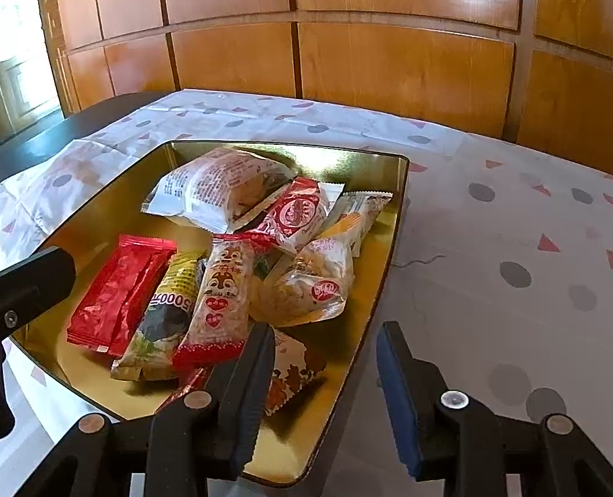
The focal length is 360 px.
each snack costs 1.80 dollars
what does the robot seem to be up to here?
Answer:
picking up wrapped snacks
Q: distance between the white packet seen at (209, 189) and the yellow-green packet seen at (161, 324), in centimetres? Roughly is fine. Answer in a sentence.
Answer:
The direct distance between the white packet seen at (209, 189) and the yellow-green packet seen at (161, 324) works out to 12 cm.
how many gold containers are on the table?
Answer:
just one
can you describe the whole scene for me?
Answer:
a shiny gold container full of wrapped snacks sits on a pale cloth printed with grey dots and red triangles. black gripper fingers reach in from the bottom of the view, and there's brown tiling behind the table.
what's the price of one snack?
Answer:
one snack costs 1.80 dollars.
